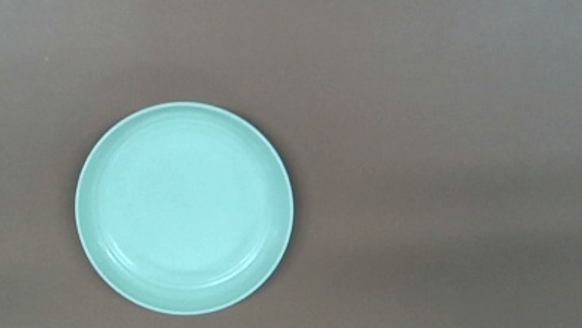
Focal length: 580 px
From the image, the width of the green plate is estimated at 200mm.
